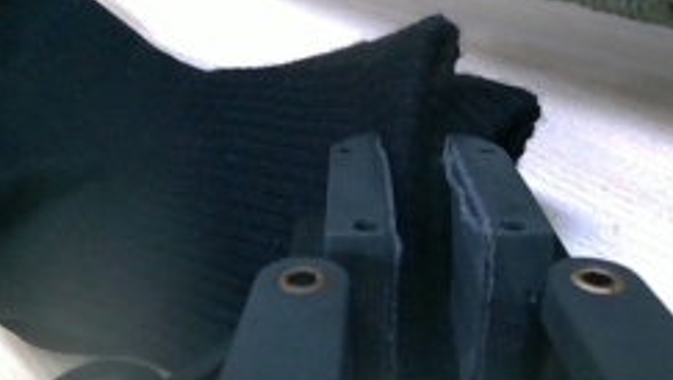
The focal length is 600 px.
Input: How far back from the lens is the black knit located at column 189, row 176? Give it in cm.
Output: Approximately 16.4 cm.
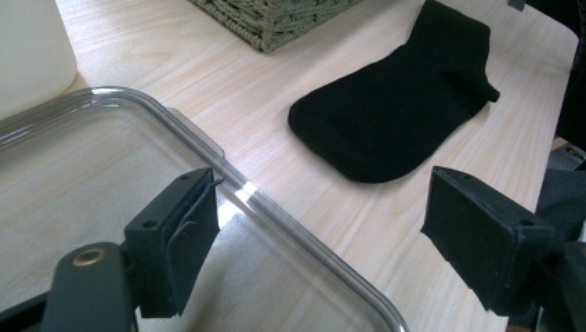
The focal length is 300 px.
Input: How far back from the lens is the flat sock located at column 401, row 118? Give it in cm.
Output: Approximately 20.1 cm.
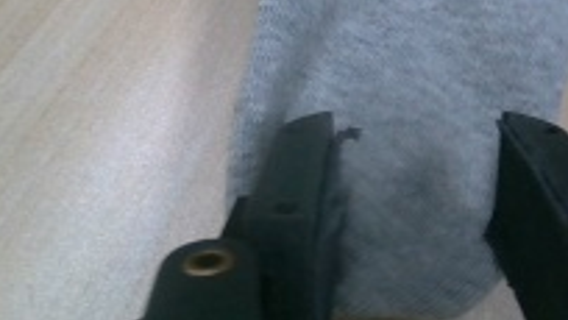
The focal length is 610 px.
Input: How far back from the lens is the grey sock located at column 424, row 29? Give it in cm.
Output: Approximately 11.6 cm.
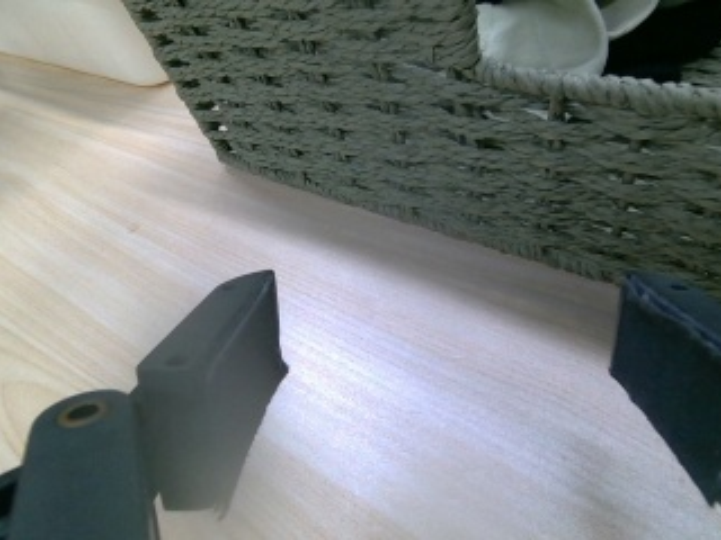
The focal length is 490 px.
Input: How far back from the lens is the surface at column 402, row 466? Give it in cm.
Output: Approximately 13.9 cm.
